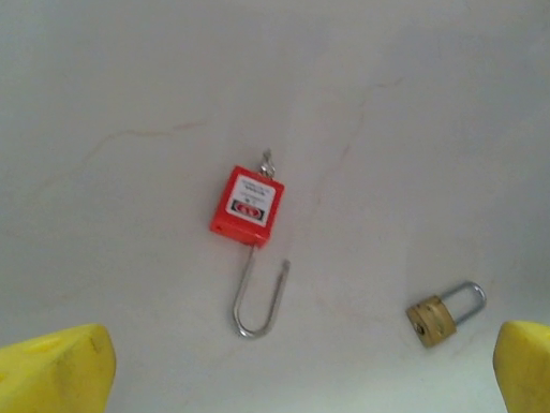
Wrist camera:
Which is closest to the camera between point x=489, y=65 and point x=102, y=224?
point x=102, y=224

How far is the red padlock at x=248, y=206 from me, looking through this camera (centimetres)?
28

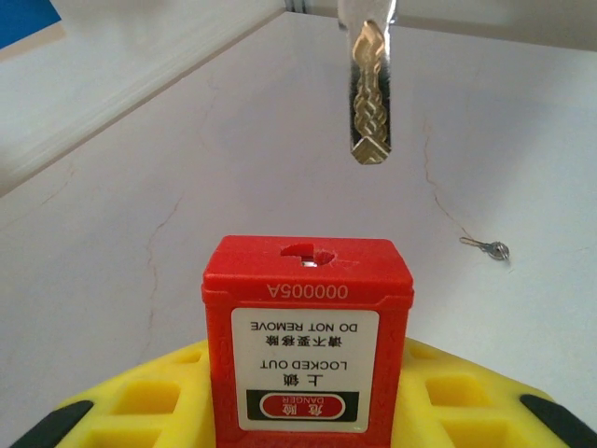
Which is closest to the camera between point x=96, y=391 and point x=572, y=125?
point x=96, y=391

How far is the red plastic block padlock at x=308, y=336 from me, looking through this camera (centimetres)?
7

